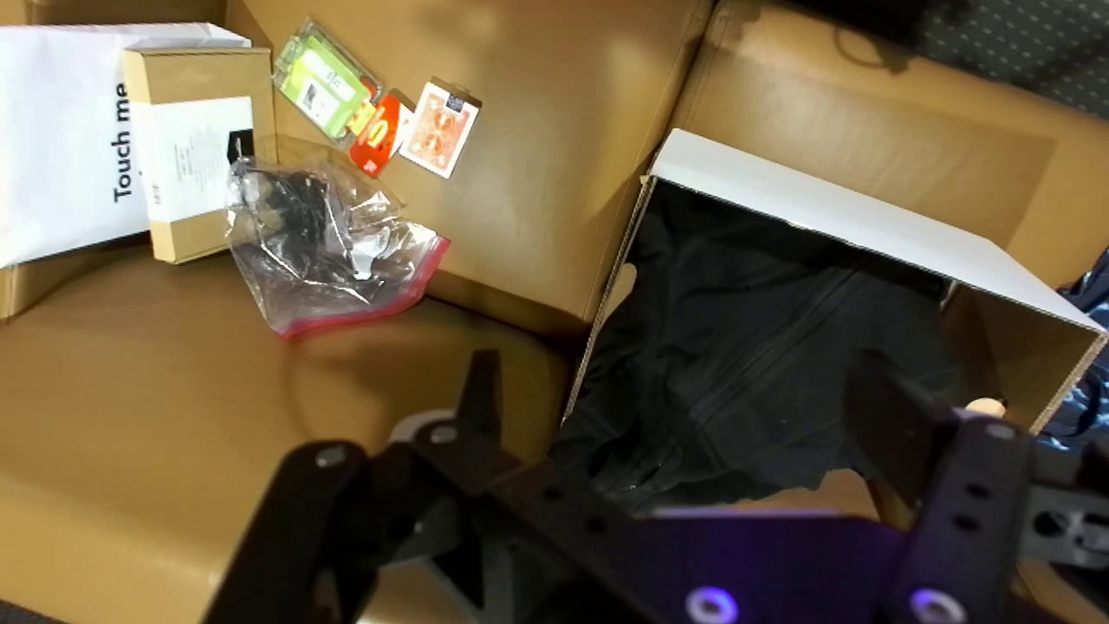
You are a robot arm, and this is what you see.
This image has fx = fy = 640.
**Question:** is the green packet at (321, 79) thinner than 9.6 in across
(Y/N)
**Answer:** Y.

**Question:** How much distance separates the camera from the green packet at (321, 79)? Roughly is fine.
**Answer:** About 78 cm.

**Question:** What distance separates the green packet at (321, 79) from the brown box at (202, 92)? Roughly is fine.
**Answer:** About 13 cm.

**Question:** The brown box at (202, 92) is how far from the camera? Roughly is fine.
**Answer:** About 72 cm.

